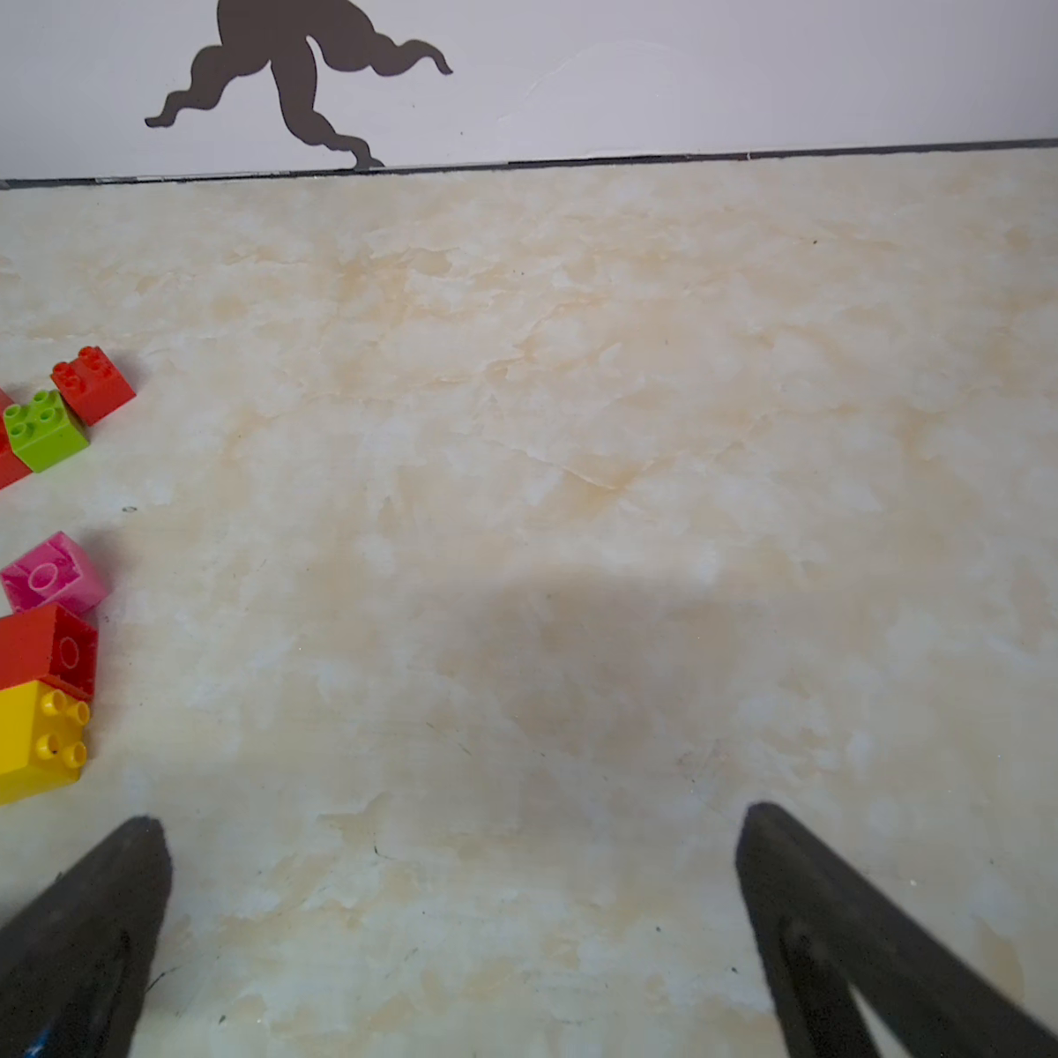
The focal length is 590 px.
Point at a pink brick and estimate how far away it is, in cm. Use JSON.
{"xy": [55, 575], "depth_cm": 27.5}
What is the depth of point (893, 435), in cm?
30.1
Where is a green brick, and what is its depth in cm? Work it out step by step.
Position in the image: (43, 431)
Edges: (27, 404), (60, 461)
Size in pixels = √((60 − 27)² + (461 − 404)²) = 66 px
Real size ≈ 3.5 cm
Distance = focal length × real size / size in pixels = 590 × 3.5 / 66 = 31.3 cm
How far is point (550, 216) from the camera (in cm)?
41.9
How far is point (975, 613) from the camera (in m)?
0.25
